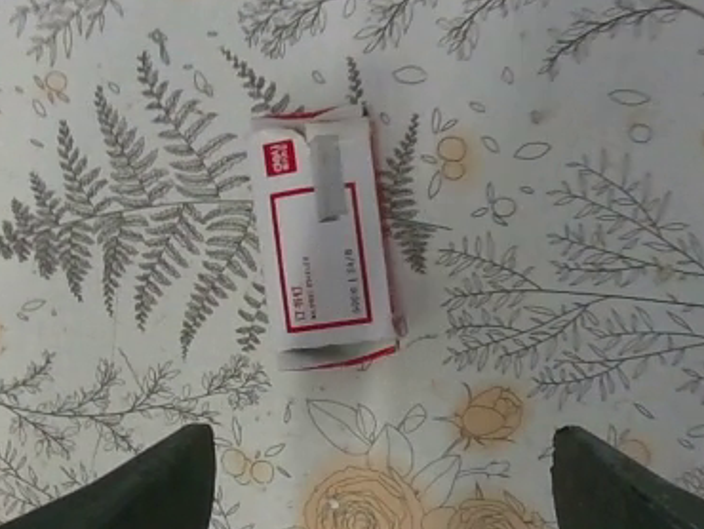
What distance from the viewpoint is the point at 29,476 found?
0.872 ft

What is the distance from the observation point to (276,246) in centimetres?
22.8

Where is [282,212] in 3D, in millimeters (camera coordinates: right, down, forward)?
(-21, -15, 229)

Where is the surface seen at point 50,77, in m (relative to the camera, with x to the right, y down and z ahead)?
(-0.103, -0.064, 0.268)

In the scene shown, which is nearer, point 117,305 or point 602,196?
point 602,196

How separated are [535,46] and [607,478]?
6.24 inches

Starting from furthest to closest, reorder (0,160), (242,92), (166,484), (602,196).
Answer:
(0,160) > (242,92) > (602,196) > (166,484)

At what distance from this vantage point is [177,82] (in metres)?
0.26

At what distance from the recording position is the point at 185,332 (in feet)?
0.83

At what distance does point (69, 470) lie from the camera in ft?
0.86

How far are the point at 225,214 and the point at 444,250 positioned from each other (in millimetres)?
73

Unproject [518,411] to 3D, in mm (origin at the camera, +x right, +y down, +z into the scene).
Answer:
(52, 46, 227)

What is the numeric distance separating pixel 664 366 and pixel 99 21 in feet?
0.71

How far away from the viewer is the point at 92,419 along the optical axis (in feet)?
0.85

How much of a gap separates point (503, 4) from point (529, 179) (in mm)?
53

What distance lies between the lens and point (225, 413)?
0.817 ft

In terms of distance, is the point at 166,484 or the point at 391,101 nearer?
the point at 166,484

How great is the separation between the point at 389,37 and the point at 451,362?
0.339ft

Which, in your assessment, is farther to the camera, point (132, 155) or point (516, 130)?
point (132, 155)

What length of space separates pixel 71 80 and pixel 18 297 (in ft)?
0.25

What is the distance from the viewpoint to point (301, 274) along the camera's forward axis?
0.23 m

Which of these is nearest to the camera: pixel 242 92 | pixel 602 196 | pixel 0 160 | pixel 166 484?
pixel 166 484

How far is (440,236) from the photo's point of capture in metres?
0.23
